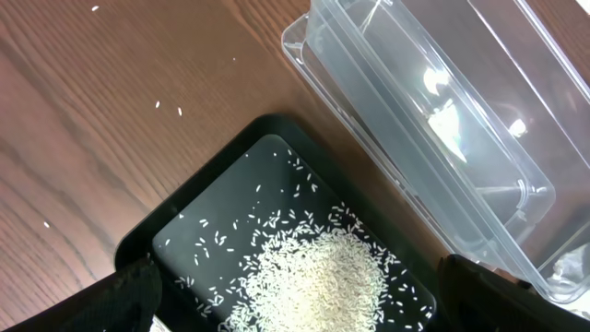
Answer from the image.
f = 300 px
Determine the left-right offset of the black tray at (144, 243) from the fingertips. Left: 5.3 inches.
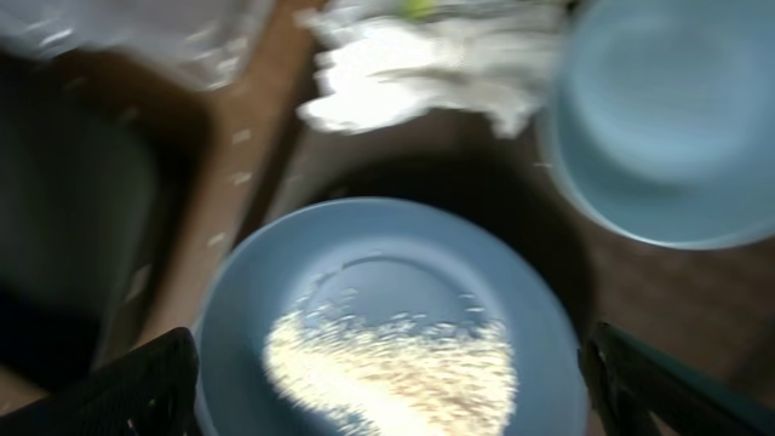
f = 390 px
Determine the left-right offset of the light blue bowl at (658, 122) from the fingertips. Right: 5.6 inches.
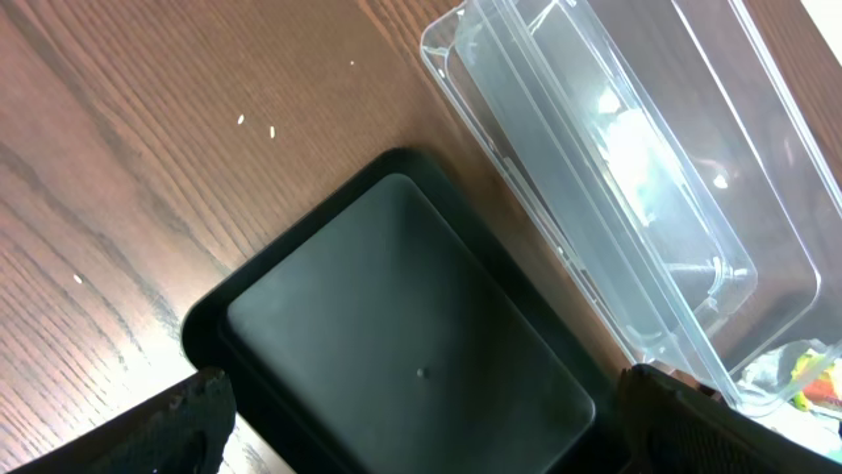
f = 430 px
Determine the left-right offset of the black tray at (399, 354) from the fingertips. Left: 0.7 inches.
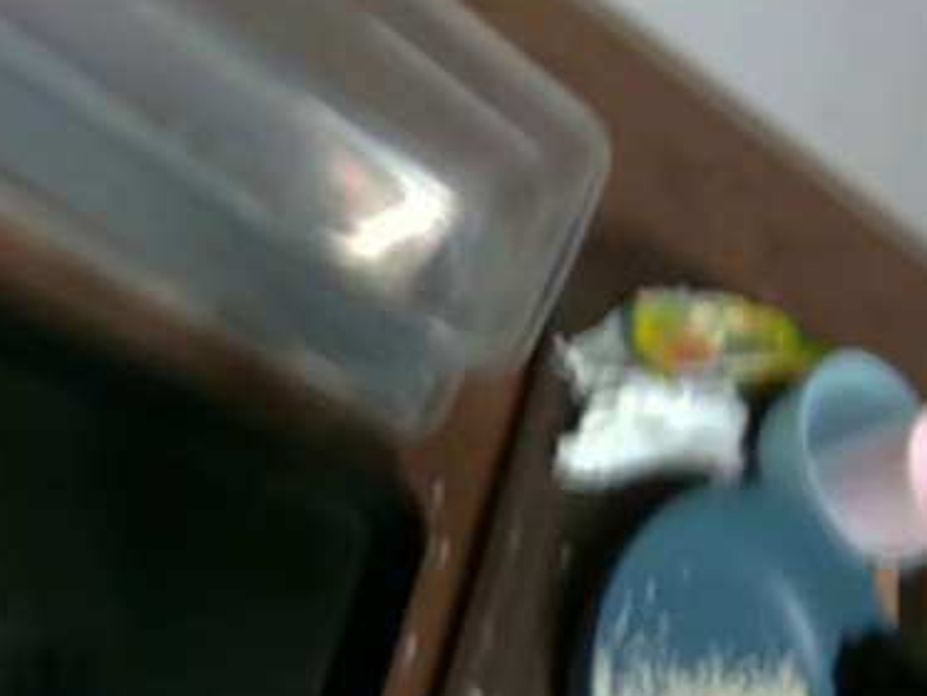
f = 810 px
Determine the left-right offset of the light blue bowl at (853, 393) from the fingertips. Right: 8.9 inches.
